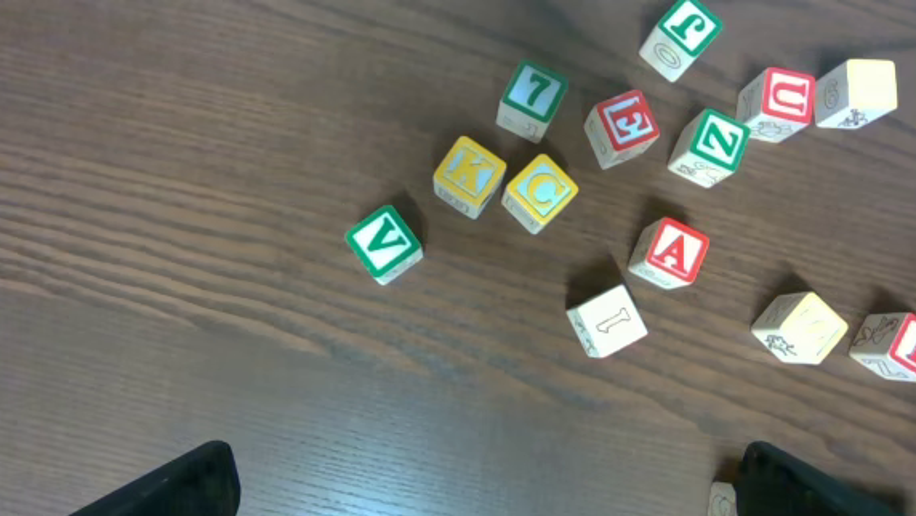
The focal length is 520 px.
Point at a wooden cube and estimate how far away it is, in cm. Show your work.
Pixel: (801, 329)
Endpoints: (774, 355), (824, 302)
Size in pixels = √((824 − 774)² + (355 − 302)²) = 73 px
Actual size ≈ 4.0 cm
Depth = focal length × actual size / size in pixels = 520 × 4.0 / 73 = 28.5 cm
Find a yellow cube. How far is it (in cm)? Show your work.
Pixel: (540, 191)
Endpoints: (515, 217), (562, 169)
Size in pixels = √((562 − 515)² + (217 − 169)²) = 67 px
Actual size ≈ 3.7 cm
Depth = focal length × actual size / size in pixels = 520 × 3.7 / 67 = 28.7 cm
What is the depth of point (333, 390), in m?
0.294
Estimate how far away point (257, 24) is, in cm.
31.4
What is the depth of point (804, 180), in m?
0.327
